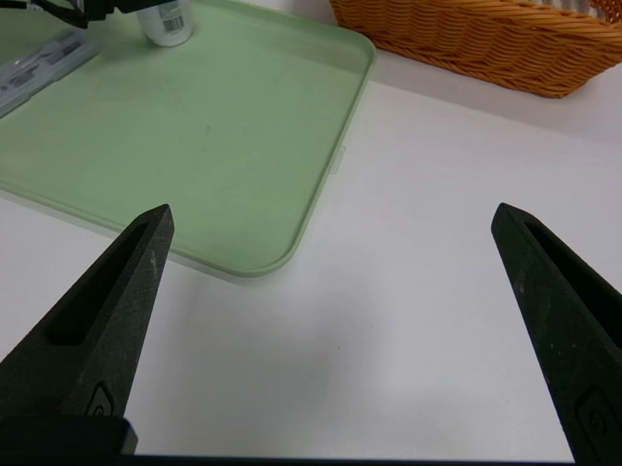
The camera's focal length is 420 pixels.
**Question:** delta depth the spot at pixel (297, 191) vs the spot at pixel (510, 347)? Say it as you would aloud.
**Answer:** five centimetres

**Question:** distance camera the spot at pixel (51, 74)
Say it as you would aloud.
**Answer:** thirty-five centimetres

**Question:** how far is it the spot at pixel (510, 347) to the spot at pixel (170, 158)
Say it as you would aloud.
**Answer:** twenty-eight centimetres

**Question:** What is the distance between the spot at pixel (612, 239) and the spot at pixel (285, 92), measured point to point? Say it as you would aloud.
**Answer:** twenty-eight centimetres

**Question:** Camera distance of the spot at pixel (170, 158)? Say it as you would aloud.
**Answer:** thirty-two centimetres

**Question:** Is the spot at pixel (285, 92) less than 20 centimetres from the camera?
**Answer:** no

